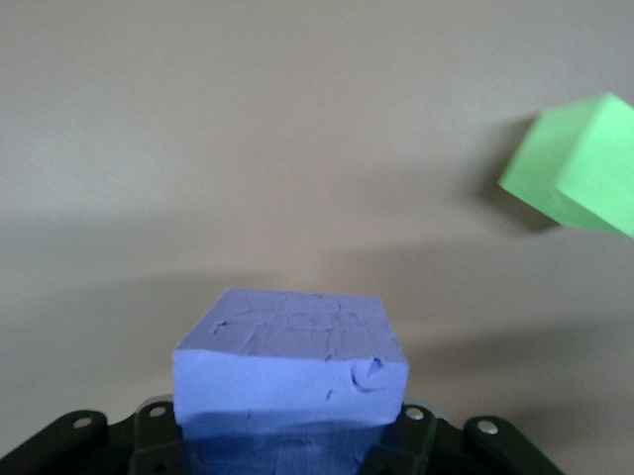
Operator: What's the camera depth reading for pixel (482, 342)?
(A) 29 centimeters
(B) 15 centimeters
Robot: (A) 29 centimeters
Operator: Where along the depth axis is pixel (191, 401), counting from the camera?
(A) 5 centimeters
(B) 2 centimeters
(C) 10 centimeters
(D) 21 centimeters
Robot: (C) 10 centimeters
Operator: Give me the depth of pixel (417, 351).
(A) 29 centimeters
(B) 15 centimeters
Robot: (A) 29 centimeters
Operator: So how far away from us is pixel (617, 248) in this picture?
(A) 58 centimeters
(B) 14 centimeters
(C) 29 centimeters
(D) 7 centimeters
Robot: (C) 29 centimeters
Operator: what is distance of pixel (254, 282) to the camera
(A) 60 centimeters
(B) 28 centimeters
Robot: (B) 28 centimeters
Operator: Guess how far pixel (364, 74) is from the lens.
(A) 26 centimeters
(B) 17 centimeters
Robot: (A) 26 centimeters
